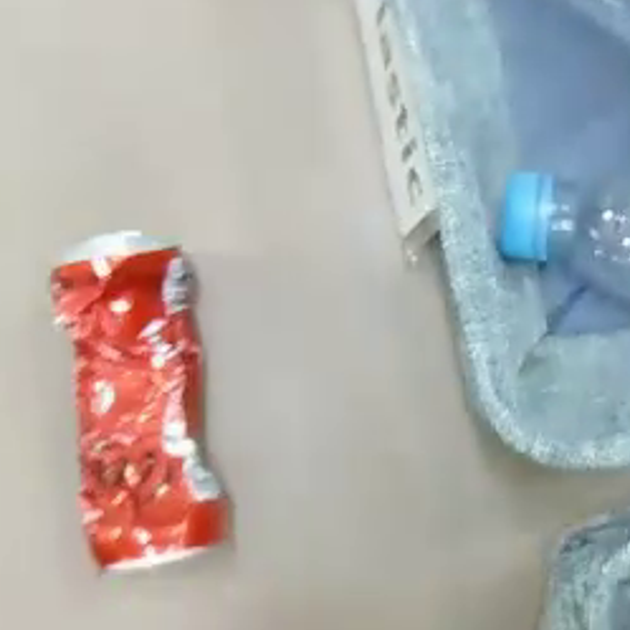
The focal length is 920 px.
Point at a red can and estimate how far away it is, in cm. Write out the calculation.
Location: (122, 287)
Endpoints: (113, 234), (162, 562)
Span in pixels = √((162 − 113)² + (562 − 234)²) = 332 px
Actual span ≈ 12.2 cm
Distance from the camera = focal length × actual span ÷ span in pixels = 920 × 12.2 ÷ 332 = 33.8 cm
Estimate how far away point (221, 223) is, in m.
0.367
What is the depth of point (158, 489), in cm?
32.7
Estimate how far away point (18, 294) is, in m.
0.376
